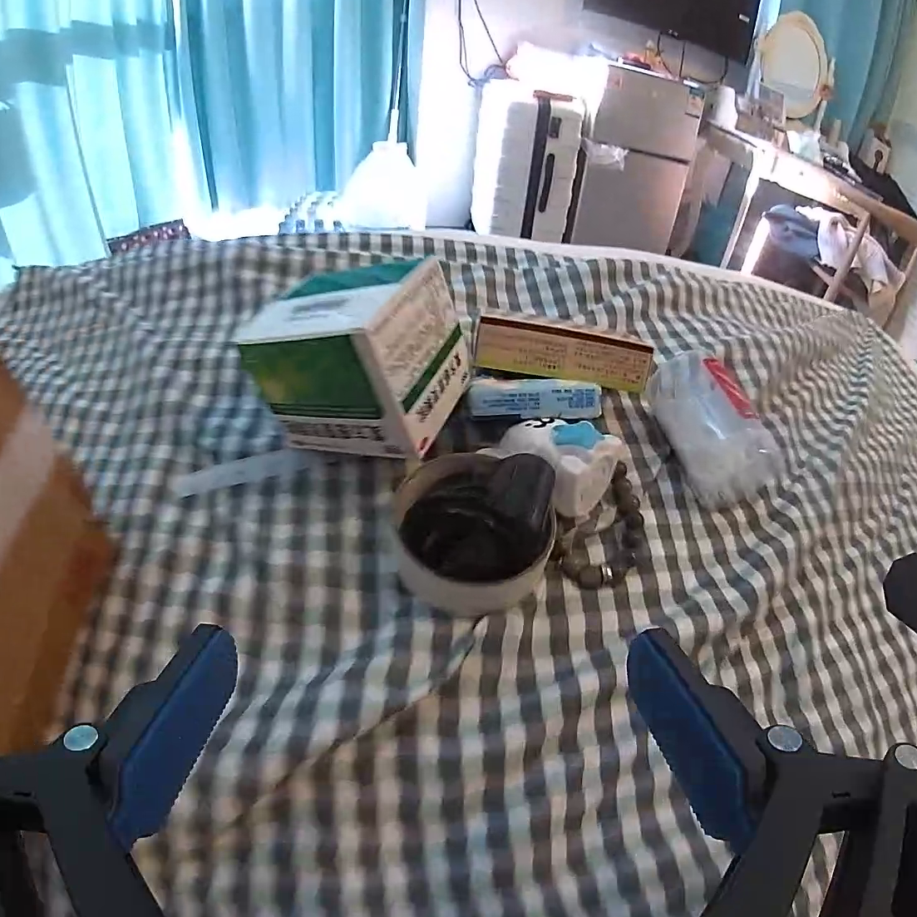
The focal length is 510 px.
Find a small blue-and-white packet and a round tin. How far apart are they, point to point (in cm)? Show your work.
Small blue-and-white packet: at (534, 401), depth ≈ 27.4 cm
Round tin: at (472, 539), depth ≈ 22.5 cm
Offset across the image ≈ 8.0 cm
Depth offset = 27.4 - 22.5 = 4.9 cm
Straight-line distance = sqrt(offset across the image^2 + depth offset^2) = sqrt(8.0^2 + 4.9^2) = 9.4 cm
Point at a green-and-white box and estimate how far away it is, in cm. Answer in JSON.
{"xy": [358, 369], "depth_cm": 22.1}
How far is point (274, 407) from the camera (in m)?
0.273
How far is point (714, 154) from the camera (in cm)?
149.6
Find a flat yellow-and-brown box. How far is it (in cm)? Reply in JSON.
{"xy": [564, 348], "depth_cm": 27.7}
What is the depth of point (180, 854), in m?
0.160
